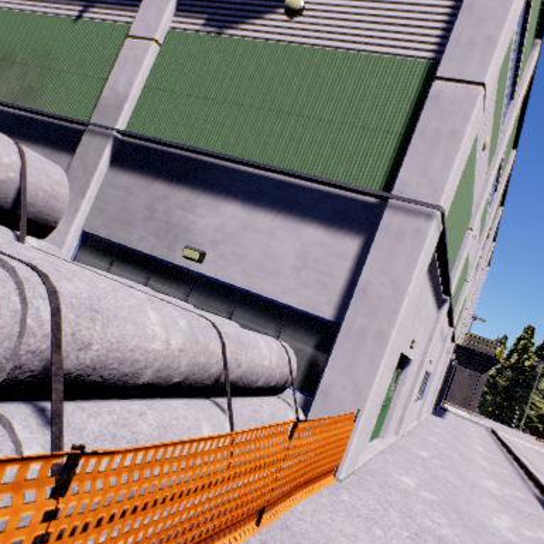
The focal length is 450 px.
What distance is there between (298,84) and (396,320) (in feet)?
18.6

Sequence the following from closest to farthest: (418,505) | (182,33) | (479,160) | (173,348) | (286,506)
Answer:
(173,348), (286,506), (418,505), (182,33), (479,160)

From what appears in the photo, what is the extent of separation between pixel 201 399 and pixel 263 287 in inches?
153

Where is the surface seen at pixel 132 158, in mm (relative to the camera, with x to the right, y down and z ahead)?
(-3322, -2700, 11410)

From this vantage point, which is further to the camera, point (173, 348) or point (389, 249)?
point (389, 249)

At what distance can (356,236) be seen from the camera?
8.66m

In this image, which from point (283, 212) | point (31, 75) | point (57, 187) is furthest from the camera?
point (31, 75)

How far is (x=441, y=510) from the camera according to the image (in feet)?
26.7

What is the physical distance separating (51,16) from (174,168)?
7149 mm

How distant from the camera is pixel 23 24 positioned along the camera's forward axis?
14.4 m

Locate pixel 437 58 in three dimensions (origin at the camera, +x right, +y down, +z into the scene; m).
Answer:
(3.31, -4.20, 8.94)

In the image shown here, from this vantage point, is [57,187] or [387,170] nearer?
[387,170]

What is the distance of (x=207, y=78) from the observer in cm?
1112

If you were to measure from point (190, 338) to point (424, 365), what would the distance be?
38.9 ft

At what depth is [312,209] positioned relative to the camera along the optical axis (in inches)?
361

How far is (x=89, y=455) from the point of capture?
226 cm

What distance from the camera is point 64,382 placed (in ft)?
11.8

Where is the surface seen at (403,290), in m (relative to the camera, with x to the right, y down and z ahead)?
(2.36, 0.34, 7.84)

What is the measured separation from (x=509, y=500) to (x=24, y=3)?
20765 mm

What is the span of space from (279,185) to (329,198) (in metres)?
1.19

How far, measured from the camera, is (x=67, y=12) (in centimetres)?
1375

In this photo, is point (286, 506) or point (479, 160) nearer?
point (286, 506)

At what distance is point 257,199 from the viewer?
973cm
